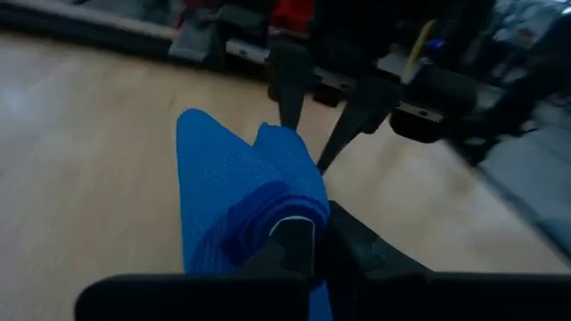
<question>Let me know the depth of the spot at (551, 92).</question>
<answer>21.7 in</answer>
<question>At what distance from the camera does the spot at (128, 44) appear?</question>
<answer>15.7 in</answer>
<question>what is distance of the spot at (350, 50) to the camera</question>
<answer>7.9 in</answer>
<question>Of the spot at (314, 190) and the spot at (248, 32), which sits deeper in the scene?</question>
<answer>the spot at (248, 32)</answer>
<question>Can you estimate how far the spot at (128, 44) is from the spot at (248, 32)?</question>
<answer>6.7 in</answer>
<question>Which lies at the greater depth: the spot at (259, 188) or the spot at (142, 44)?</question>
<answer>the spot at (142, 44)</answer>
